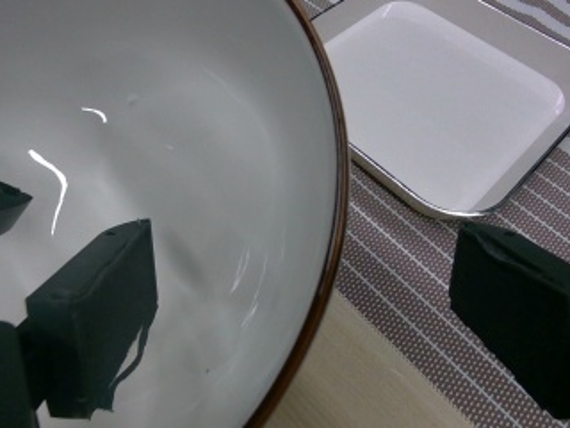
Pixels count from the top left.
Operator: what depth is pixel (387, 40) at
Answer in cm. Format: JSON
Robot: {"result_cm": 25.7}
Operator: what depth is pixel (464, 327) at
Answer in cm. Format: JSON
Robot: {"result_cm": 17.3}
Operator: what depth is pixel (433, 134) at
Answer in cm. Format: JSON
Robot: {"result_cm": 22.1}
